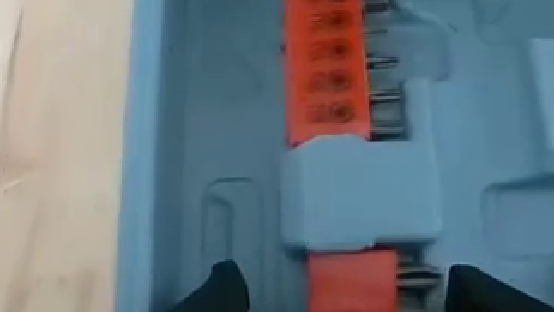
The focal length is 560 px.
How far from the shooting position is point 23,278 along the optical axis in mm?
126

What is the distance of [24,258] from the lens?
12.7cm

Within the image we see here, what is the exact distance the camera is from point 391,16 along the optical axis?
0.428ft

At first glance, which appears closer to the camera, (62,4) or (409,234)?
(409,234)

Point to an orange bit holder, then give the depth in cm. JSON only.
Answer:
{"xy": [335, 28], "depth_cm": 11.9}

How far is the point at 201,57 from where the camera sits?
0.14 m

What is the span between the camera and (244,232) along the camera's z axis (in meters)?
0.12

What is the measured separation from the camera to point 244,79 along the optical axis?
13.2cm

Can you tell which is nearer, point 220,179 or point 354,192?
point 354,192

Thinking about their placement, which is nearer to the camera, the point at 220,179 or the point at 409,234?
the point at 409,234

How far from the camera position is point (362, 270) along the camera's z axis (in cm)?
9.8

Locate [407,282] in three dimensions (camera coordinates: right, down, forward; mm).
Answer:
(24, 23, 100)

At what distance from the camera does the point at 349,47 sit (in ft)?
0.38

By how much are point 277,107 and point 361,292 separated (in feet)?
0.16

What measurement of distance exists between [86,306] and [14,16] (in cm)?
8.0

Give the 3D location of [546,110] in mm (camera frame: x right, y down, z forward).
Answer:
(58, -10, 119)

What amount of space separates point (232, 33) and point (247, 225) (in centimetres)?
4.8
